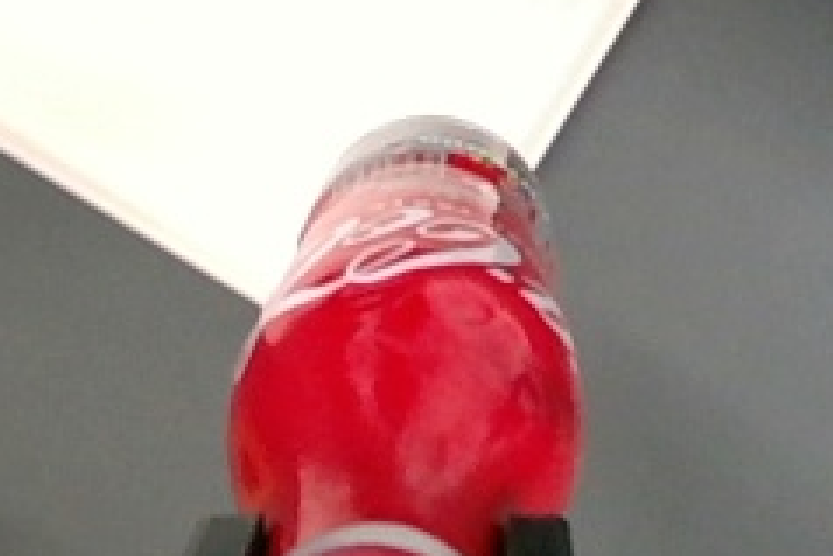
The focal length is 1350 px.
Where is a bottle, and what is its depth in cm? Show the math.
Pixel: (407, 400)
Edge pixels: (241, 505), (556, 511)
Span in pixels = √((556 - 241)² + (511 - 505)²) = 315 px
Real span ≈ 3.8 cm
Distance from the camera = focal length × real span / span in pixels = 1350 × 3.8 / 315 = 16.3 cm
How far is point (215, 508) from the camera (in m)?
0.554
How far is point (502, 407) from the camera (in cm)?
16.6
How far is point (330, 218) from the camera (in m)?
0.217
